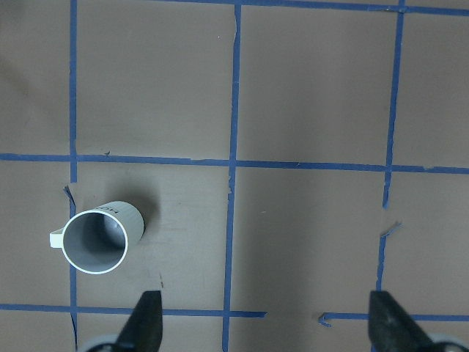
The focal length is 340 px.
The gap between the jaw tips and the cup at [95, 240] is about 42.0 centimetres.
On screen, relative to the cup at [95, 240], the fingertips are lower.
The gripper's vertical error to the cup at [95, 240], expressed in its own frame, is 7.5 centimetres down.
